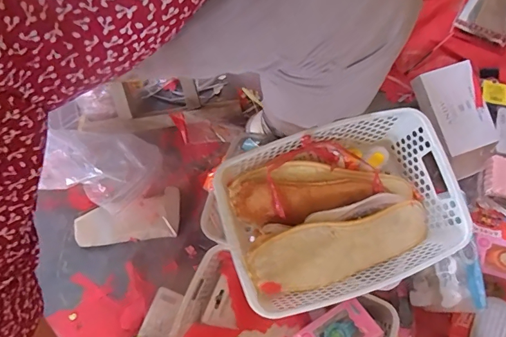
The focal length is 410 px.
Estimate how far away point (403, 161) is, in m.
0.48
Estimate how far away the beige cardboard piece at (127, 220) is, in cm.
70.6
